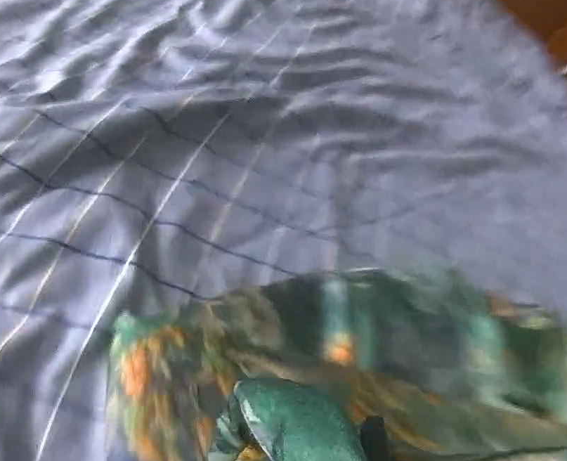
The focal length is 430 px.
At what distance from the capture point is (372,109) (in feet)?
1.89

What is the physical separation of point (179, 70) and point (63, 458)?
0.42m

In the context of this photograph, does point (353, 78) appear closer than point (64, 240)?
No

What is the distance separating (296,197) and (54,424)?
0.912ft

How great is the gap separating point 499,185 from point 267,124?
0.40 metres

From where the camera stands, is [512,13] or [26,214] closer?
[26,214]

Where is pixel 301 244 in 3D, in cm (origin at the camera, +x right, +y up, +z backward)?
(1.5, -1.1, -37.0)

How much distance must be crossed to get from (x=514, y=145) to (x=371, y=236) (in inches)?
22.90

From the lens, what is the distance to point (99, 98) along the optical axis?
37.4 centimetres

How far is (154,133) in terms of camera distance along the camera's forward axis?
368 mm

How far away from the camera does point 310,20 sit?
2.704ft

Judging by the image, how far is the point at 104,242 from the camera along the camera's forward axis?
28.9cm

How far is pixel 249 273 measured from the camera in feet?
1.08

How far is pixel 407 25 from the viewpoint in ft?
3.65

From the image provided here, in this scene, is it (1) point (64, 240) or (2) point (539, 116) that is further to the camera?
(2) point (539, 116)

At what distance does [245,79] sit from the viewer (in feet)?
1.64

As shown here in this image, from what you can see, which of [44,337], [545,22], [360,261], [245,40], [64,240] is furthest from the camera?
[545,22]

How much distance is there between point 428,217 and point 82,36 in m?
0.48

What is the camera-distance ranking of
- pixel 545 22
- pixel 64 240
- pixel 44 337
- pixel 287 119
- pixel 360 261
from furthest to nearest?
pixel 545 22 > pixel 287 119 > pixel 360 261 > pixel 64 240 > pixel 44 337

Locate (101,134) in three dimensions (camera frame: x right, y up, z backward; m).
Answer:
(-0.150, 0.084, -0.335)

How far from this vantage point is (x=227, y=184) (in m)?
0.38

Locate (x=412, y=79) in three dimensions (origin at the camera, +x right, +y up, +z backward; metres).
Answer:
(0.238, 0.304, -0.799)

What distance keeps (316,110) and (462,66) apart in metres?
0.81
